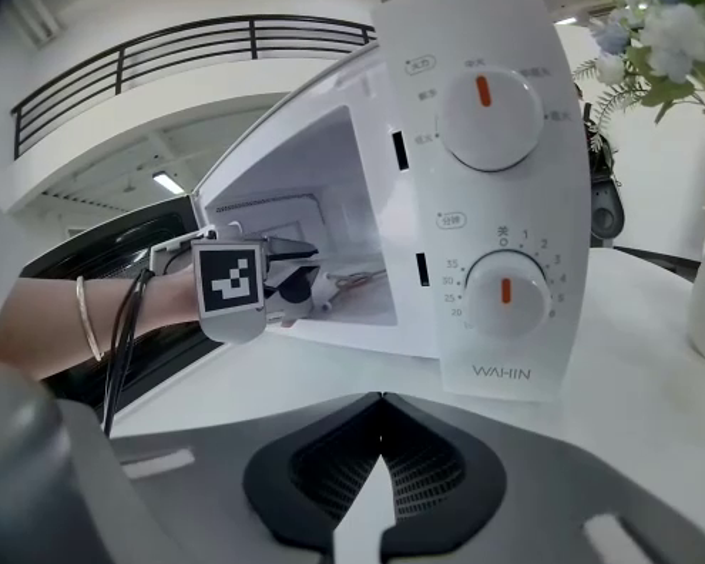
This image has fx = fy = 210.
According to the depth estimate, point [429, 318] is 5.9 in from the camera.
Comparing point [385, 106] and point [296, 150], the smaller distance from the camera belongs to point [385, 106].
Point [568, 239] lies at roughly 2.4 in from the camera.
